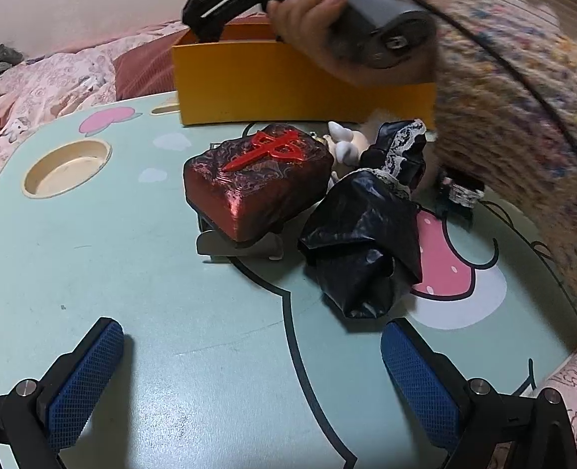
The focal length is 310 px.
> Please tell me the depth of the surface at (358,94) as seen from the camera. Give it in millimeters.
226 millimeters.
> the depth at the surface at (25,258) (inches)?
It's about 4.9 inches away.
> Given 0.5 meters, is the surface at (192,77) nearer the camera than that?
yes
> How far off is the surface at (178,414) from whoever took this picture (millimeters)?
Roughly 89 millimeters.
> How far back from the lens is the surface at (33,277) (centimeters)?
Close to 11.6 centimeters.
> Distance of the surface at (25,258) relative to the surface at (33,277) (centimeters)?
I'd say 1.8 centimeters.
